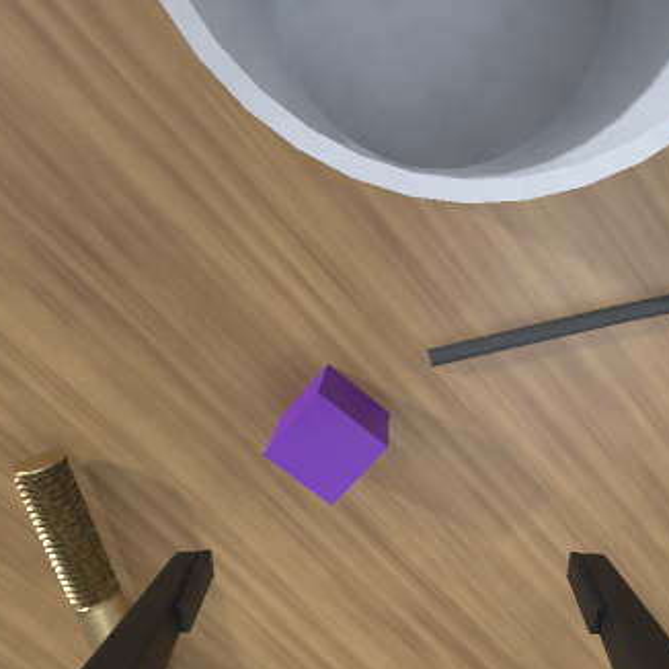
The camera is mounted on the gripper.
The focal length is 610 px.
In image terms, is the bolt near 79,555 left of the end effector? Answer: Yes.
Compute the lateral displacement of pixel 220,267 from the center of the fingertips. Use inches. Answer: Left by 2in.
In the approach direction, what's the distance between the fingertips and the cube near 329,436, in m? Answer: 0.06m.
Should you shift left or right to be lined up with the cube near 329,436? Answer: Left.
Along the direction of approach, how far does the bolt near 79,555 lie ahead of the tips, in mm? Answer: 65mm.
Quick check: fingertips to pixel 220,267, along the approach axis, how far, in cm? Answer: 8cm.
